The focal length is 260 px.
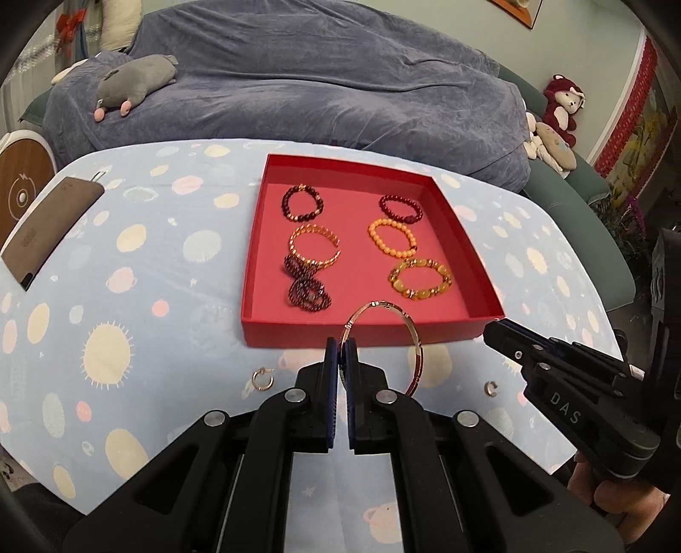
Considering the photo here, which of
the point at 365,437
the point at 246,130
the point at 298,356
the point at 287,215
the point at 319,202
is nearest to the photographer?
the point at 365,437

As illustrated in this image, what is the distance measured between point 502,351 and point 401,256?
181mm

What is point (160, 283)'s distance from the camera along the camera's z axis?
0.220 meters

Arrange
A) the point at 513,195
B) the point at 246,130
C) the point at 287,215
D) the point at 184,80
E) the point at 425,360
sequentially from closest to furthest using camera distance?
the point at 425,360
the point at 287,215
the point at 513,195
the point at 246,130
the point at 184,80

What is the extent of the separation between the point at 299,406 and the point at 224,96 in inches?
39.74

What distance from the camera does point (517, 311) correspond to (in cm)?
30.6

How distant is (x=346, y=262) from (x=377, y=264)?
36mm

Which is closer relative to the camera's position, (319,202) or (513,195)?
(319,202)

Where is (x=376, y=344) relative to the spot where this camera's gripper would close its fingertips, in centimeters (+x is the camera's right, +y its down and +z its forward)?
(3.2, 2.6, 9.7)

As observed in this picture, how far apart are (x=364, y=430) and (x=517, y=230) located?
535 millimetres

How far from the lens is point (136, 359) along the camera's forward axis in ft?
0.561

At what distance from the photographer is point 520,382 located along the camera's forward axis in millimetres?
240

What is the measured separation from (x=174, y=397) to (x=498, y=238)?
50.0 cm

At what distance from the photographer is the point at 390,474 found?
164mm

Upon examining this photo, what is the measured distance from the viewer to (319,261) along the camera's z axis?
0.277 meters

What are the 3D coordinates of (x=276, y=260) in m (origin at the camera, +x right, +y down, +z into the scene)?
(-0.067, -0.016, 0.266)

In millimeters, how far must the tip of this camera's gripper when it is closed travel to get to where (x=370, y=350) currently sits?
109

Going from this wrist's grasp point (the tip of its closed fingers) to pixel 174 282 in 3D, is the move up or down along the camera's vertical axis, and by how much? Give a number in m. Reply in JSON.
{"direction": "up", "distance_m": 0.029}

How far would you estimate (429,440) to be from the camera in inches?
2.20

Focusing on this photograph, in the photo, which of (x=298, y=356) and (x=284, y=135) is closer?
(x=298, y=356)

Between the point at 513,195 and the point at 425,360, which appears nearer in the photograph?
the point at 425,360

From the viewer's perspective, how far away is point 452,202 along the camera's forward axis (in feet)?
1.403

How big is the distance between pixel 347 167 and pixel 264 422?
13.29 inches

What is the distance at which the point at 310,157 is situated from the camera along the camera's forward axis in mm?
320

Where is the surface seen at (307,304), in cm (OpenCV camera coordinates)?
(-3.1, 2.6, 23.8)

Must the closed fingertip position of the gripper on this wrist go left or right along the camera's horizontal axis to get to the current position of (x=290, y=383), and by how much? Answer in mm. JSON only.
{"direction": "left", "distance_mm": 41}

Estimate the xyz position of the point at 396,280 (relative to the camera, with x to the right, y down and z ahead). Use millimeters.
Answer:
(60, 4, 278)
